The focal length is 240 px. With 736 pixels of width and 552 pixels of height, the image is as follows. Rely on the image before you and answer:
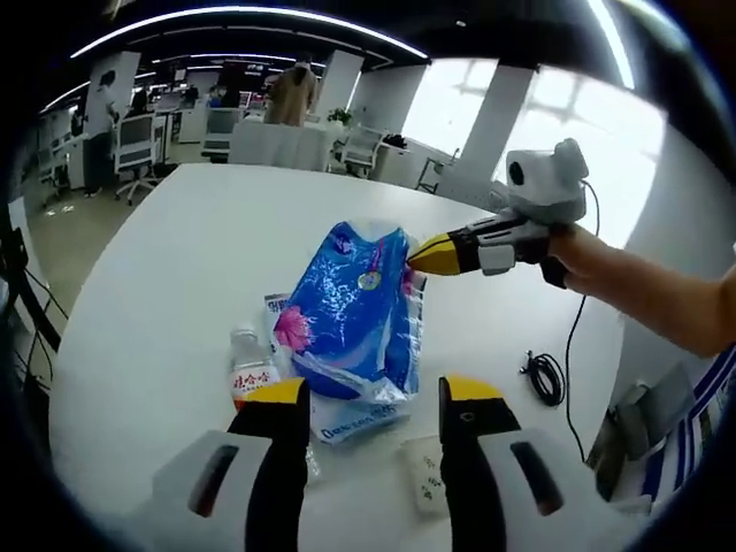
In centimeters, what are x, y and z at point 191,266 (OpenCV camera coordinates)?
(-29.9, -1.1, 31.3)

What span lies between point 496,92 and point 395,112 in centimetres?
249.8

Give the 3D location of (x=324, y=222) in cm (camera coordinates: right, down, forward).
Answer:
(-12.0, -12.1, 56.5)

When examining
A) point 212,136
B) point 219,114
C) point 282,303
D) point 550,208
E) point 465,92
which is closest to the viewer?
point 550,208

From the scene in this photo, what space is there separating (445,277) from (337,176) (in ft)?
2.095

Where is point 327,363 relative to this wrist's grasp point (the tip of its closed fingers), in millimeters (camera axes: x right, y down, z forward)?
(-31, 13, 34)

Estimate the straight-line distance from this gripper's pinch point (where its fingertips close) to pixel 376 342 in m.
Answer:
0.044

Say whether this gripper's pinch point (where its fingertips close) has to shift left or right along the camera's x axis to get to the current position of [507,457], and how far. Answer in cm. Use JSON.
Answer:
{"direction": "right", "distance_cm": 4.1}

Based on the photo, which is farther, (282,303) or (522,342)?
(522,342)

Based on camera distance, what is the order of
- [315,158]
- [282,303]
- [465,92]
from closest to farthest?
[282,303] < [315,158] < [465,92]

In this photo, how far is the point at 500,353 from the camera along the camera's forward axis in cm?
38.4

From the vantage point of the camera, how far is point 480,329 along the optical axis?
0.424 metres

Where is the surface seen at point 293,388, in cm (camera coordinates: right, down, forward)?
(-3.5, 5.0, 9.2)

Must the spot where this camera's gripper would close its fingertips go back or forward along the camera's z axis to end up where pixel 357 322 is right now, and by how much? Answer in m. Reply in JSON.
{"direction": "forward", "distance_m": 0.049}

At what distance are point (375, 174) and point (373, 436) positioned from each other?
3512 mm

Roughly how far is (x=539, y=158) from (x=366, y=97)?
6.477m

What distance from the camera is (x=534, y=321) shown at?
20.30 inches

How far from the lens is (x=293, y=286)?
36.4 cm

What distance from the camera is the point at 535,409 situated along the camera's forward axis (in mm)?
291

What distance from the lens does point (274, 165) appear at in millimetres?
900

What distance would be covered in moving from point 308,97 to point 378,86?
387.5cm

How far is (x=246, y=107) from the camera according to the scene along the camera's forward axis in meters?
2.251

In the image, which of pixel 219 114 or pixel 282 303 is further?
pixel 219 114

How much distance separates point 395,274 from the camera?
19.5cm

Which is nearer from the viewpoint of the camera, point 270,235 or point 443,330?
point 443,330

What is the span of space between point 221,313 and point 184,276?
0.104 meters

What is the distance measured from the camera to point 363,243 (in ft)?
0.679
